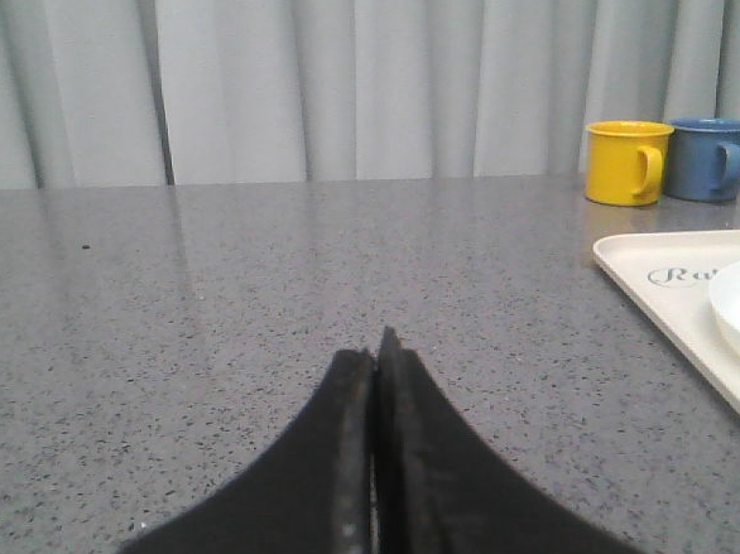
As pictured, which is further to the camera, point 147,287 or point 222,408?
point 147,287

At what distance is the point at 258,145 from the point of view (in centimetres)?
68.9

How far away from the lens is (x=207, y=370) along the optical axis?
32.5 cm

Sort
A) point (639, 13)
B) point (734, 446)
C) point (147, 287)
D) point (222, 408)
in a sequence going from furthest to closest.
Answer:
point (639, 13) > point (147, 287) > point (222, 408) > point (734, 446)

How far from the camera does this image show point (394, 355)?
0.11m

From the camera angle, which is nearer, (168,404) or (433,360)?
(168,404)

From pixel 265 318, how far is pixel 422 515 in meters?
0.32

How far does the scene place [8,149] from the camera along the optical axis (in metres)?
0.69

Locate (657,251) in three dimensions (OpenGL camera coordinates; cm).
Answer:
(20.9, 1.8, -44.9)

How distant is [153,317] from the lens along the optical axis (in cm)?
38.8

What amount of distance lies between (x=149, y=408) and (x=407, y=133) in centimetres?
46.9

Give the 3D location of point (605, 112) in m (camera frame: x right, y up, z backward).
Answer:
(0.257, 0.179, -0.668)

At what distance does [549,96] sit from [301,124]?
0.28 meters

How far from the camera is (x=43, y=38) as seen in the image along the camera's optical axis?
663 mm

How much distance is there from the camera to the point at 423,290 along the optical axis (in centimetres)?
40.7

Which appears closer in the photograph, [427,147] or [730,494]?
[730,494]

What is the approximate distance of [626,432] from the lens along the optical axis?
0.867ft

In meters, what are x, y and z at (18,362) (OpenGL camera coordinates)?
(-0.189, -0.046, -0.341)

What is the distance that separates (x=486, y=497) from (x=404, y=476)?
0.040 feet

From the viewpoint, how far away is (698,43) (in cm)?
64.7

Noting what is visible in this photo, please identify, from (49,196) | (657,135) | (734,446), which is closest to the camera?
(734,446)

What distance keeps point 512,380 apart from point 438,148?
17.46 inches

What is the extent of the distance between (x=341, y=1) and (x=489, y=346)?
0.46 metres
